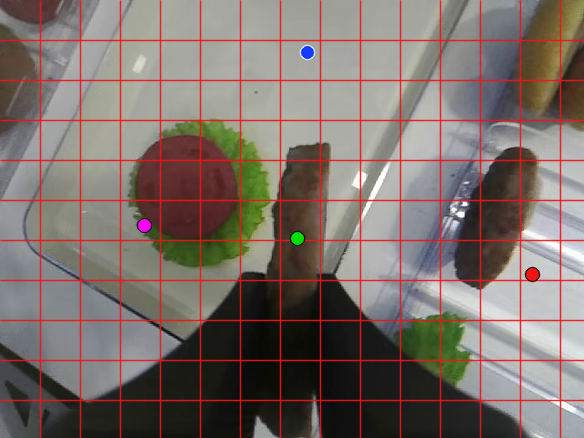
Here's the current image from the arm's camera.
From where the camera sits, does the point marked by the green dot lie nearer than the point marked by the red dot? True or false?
True.
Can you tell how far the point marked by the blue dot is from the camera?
~36.6 centimeters.
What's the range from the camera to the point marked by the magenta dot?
~35.9 centimeters.
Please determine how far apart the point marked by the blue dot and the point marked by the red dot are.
~24.1 centimeters.
